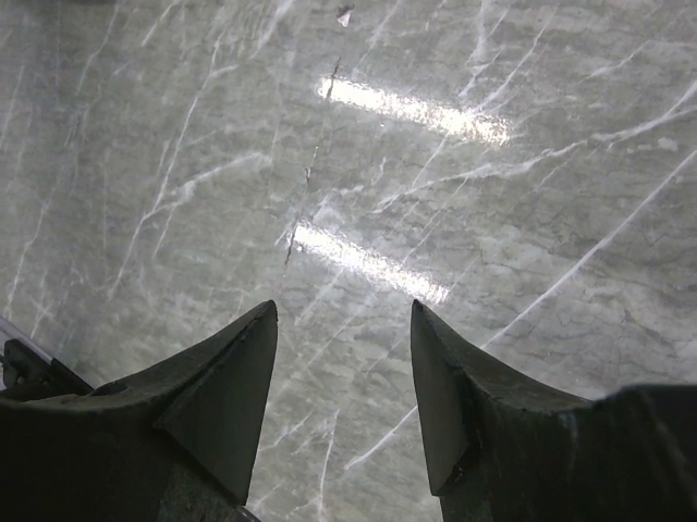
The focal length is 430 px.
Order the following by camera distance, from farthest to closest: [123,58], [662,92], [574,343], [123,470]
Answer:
[123,58] > [574,343] > [662,92] > [123,470]

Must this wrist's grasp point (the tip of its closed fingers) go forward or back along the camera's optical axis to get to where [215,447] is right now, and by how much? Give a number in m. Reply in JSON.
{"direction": "back", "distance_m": 0.063}

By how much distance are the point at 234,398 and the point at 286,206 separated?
0.23 metres

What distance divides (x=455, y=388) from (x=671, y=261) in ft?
0.66

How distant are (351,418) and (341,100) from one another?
0.23 metres

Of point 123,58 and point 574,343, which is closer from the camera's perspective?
point 574,343

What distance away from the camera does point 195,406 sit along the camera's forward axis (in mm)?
76

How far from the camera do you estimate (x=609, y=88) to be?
0.22 m

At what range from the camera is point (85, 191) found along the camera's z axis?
1.404 feet

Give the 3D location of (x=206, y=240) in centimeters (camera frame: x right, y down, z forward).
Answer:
(-12.8, -1.5, 36.3)

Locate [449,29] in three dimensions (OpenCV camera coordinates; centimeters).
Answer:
(5.4, -13.5, 25.0)

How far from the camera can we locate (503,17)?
237 millimetres

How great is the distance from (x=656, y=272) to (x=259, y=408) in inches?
8.34

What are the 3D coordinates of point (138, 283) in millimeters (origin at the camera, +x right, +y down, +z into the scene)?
(-211, 24, 411)

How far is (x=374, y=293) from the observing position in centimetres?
29.8

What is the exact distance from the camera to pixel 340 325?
31.4cm

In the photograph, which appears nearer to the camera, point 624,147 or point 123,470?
point 123,470

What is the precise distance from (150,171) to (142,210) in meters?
0.04

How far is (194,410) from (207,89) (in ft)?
1.05

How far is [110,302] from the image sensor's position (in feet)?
1.43

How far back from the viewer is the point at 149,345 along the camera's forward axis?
417mm

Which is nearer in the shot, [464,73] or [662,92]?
[662,92]

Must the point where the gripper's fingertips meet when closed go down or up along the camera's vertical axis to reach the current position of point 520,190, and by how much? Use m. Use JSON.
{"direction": "up", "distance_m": 0.058}

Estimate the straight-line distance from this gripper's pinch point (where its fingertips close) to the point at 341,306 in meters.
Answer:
0.16

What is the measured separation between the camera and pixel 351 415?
322 mm

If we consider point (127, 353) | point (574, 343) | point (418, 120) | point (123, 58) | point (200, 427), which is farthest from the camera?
point (127, 353)

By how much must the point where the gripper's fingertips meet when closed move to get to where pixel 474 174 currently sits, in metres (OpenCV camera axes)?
(0.075, -0.069, 0.107)
